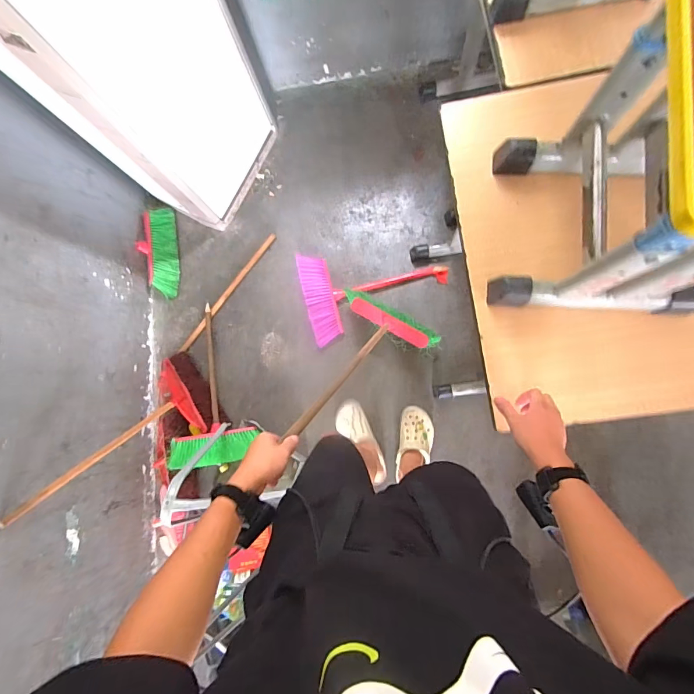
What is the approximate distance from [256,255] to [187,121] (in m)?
0.502

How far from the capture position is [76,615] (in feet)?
3.713

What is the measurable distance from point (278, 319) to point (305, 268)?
0.227 meters

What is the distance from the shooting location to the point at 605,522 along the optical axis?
1.541ft

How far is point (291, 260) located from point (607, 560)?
135.4 cm

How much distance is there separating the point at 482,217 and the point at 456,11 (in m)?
1.175

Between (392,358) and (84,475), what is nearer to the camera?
(84,475)

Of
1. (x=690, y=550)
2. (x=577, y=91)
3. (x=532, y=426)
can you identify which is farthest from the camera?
(x=690, y=550)

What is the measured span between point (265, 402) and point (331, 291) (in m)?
0.495

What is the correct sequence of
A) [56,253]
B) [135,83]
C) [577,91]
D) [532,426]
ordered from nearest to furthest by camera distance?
[532,426] < [577,91] < [135,83] < [56,253]

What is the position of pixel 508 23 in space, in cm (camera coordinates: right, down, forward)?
(33.2, -66.5, 80.6)

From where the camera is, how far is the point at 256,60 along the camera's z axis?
1.509m

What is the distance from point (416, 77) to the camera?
161.3 centimetres

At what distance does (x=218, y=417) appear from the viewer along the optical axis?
1478 mm

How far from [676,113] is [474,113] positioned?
1.676 feet

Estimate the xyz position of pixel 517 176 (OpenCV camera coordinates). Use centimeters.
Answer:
(33.1, -32.9, 75.9)

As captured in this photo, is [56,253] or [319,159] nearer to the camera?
[56,253]

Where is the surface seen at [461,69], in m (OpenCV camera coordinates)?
(0.443, -1.069, 1.512)

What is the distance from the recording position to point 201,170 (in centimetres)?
135.9

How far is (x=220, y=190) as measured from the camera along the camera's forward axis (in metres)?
1.489

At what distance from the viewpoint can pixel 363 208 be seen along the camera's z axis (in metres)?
1.570

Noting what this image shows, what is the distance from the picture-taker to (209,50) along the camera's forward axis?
3.766ft

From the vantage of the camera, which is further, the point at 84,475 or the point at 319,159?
the point at 319,159
